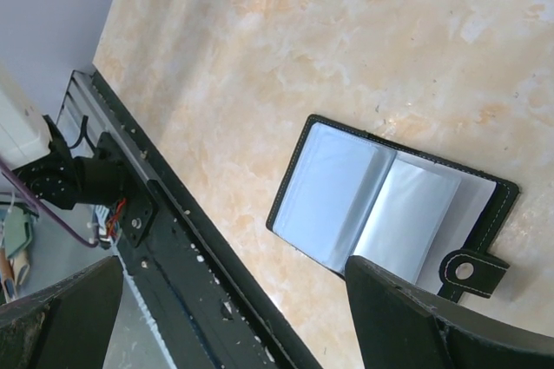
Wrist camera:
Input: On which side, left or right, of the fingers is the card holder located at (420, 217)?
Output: right
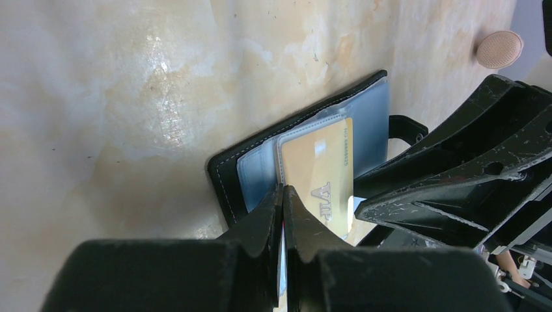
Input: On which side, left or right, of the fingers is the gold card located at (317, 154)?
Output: right
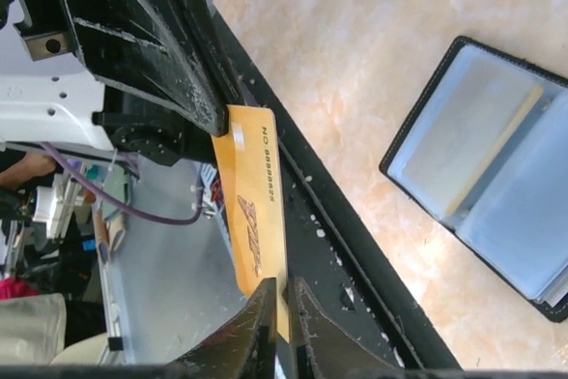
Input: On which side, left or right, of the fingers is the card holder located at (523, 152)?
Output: right
